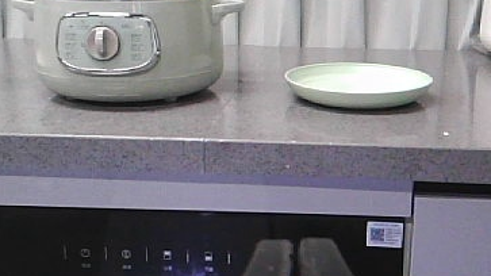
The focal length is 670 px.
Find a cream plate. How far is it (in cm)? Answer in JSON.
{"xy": [380, 81], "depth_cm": 95.7}
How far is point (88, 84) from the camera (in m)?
0.810
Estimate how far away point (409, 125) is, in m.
0.785
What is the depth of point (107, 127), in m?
0.768
